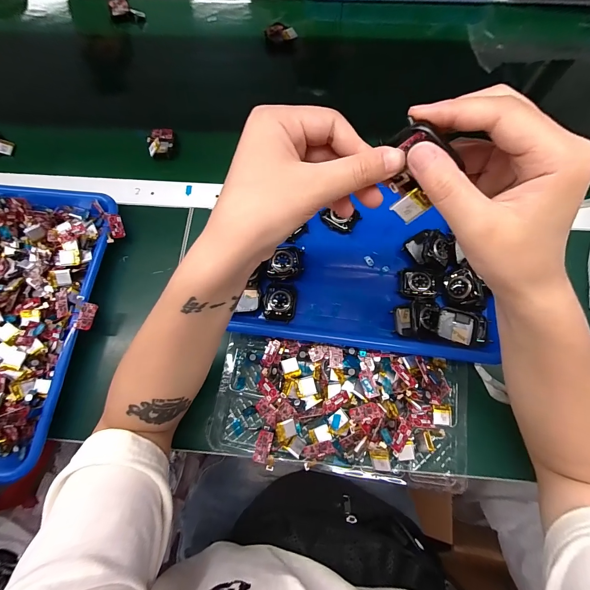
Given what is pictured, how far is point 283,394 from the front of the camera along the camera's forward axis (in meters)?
0.326

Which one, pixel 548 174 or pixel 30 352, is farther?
pixel 30 352

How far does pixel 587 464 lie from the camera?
0.773ft

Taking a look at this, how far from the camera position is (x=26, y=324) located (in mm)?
339

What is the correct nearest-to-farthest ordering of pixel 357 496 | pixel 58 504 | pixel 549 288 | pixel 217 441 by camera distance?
pixel 549 288 → pixel 58 504 → pixel 217 441 → pixel 357 496

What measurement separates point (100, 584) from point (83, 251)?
1.060 ft

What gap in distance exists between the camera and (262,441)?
31.5 centimetres

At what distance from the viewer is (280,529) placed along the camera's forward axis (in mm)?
343

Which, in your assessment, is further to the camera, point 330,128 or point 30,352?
point 30,352

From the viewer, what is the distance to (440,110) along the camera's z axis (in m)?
0.154

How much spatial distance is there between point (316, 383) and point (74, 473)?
0.217 metres

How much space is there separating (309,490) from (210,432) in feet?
0.539

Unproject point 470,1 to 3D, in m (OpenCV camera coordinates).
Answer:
(0.306, -0.513, 0.540)

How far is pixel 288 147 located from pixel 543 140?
4.79 inches

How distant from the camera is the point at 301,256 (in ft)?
1.177

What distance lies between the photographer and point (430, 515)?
0.655m

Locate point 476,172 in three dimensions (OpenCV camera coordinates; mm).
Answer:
(113, -76, 193)

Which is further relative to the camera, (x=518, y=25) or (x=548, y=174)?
(x=518, y=25)

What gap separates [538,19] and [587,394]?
26.99 inches

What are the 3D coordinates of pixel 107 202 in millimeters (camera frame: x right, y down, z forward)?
(-235, -115, 387)

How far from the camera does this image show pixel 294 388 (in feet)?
1.085

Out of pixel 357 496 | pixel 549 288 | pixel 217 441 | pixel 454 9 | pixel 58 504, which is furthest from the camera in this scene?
pixel 454 9

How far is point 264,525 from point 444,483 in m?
0.200
